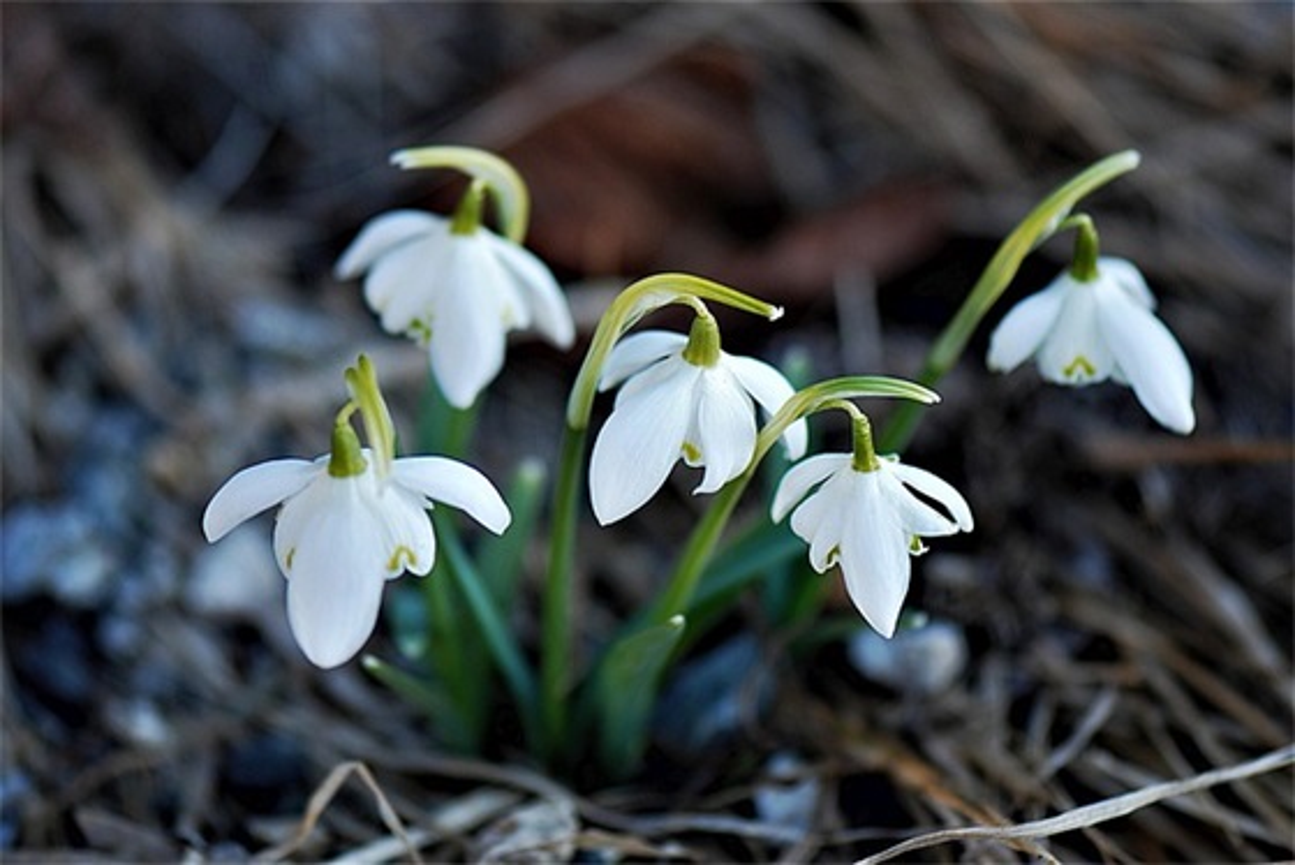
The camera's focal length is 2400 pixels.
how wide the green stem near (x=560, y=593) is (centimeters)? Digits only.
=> 0.4
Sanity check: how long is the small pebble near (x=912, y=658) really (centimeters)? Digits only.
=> 1.6
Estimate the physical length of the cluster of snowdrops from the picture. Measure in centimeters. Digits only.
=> 11.2
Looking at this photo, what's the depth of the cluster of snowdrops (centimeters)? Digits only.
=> 25.6
